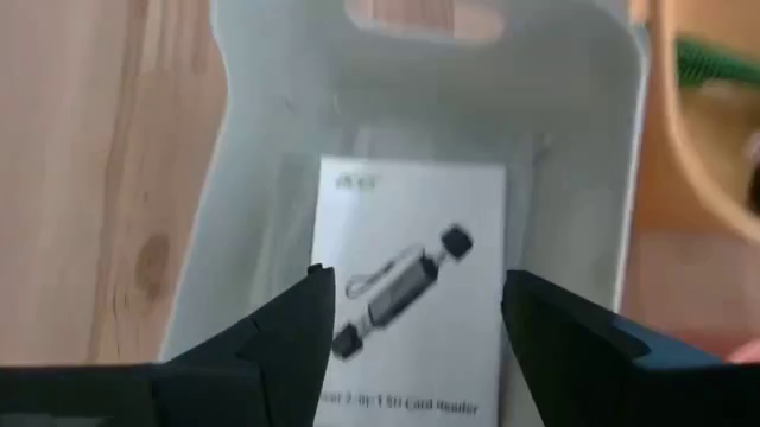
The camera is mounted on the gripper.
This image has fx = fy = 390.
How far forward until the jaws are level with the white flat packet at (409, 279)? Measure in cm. 5.4 cm.
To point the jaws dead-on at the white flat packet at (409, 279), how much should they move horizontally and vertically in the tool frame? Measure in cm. Left 0.1 cm, then down 3.0 cm.
